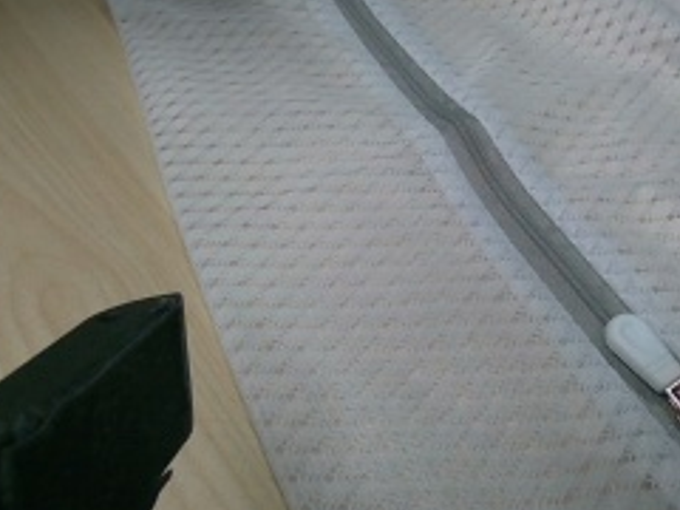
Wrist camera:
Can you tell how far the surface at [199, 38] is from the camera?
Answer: 22.6 centimeters
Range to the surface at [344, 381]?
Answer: 14.0 centimeters
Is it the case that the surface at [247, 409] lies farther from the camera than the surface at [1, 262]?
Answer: No
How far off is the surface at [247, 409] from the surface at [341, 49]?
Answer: 13.0 centimeters
